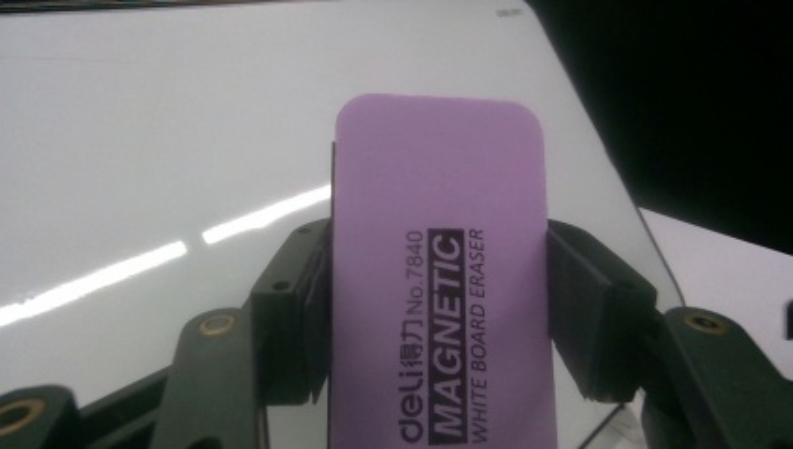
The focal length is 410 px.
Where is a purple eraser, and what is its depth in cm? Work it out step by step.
Pixel: (442, 371)
Edge pixels: (333, 272), (545, 272)
Size in pixels = 545 - 333 = 212 px
Actual size ~ 4.8 cm
Distance = focal length * actual size / size in pixels = 410 * 4.8 / 212 = 9.3 cm
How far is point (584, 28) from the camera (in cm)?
37.6
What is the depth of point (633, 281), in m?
0.071
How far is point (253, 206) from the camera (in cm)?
18.6
